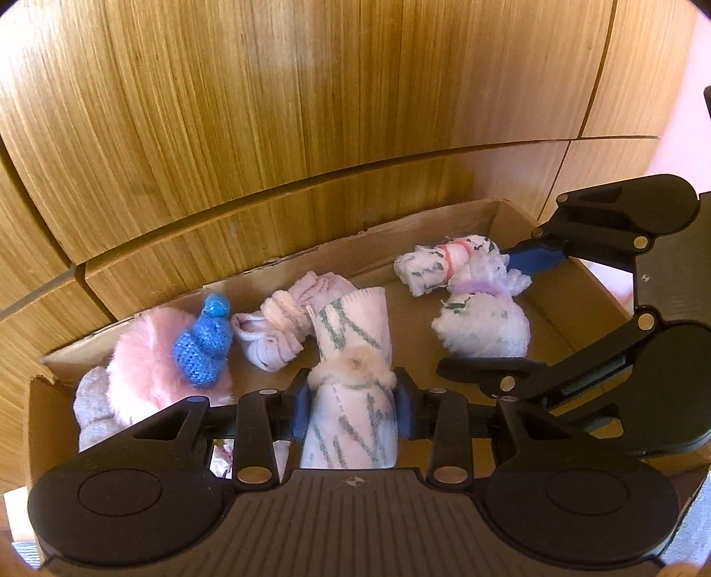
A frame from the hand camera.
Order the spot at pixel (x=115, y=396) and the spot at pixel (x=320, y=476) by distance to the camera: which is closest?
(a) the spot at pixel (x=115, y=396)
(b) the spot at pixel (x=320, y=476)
b
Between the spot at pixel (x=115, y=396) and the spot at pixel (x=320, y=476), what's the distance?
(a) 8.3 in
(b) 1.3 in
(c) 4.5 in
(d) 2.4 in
c
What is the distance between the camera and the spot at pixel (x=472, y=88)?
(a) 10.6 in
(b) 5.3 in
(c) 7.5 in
b
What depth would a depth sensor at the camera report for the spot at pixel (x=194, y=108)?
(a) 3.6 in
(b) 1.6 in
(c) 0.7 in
a
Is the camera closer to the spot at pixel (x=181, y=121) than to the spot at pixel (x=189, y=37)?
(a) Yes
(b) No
b
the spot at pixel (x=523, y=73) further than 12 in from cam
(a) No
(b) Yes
a
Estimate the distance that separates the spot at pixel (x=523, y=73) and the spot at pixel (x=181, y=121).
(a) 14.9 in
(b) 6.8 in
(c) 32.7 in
b
